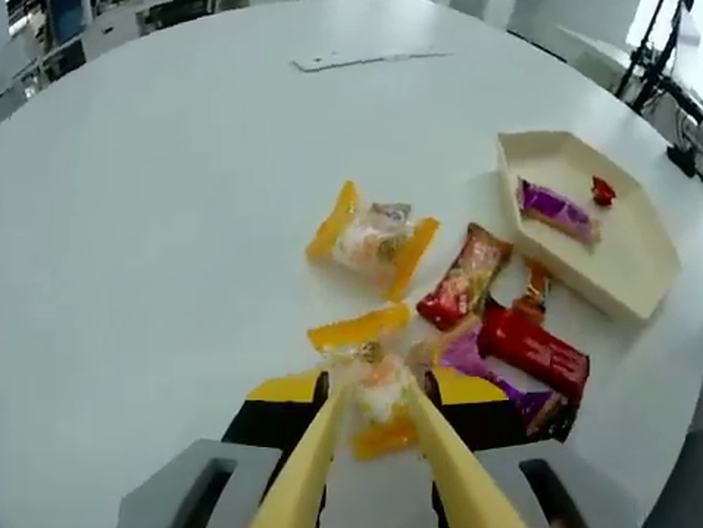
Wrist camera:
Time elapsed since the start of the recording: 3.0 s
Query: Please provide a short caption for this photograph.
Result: Gripper reaching for wrapped snacks
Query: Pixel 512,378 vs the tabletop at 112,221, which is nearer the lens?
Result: pixel 512,378
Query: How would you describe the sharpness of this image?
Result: Somewhat soft and blurry
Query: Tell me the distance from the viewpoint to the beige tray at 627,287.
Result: 182 mm
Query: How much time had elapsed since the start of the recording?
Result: The elapsed time was 3.0 s.
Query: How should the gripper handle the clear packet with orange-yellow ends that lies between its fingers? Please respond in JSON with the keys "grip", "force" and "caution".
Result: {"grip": "close both fingers evenly around the middle of the packet", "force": "gentle", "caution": "avoid crushing the contents or catching the neighbouring wrappers"}
